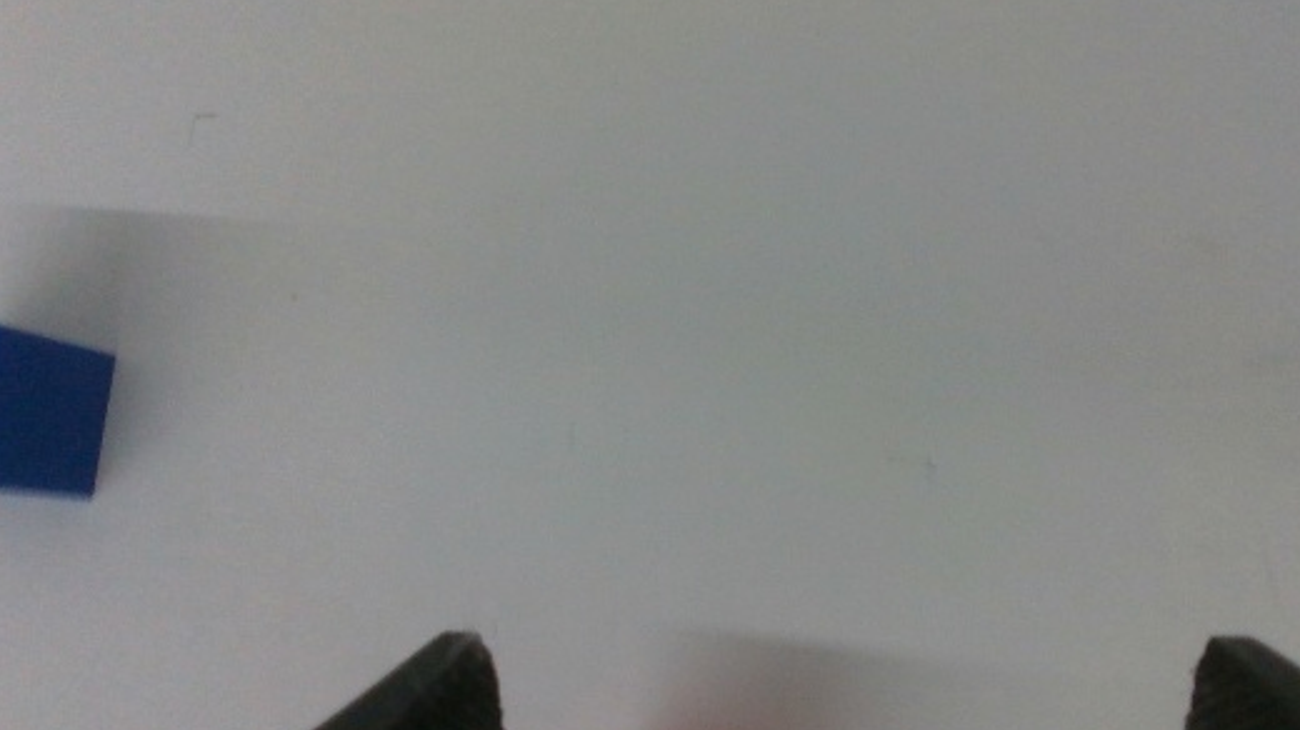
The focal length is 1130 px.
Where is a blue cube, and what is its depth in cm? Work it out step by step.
Position in the image: (43, 376)
Endpoints: (33, 491), (48, 341)
Size in pixels = sqrt((48 - 33)^2 + (491 - 341)^2) = 151 px
Real size ≈ 4.8 cm
Depth = focal length * real size / size in pixels = 1130 * 4.8 / 151 = 35.9 cm
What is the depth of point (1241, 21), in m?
0.349
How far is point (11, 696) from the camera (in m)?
0.391
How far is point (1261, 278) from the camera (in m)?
0.345
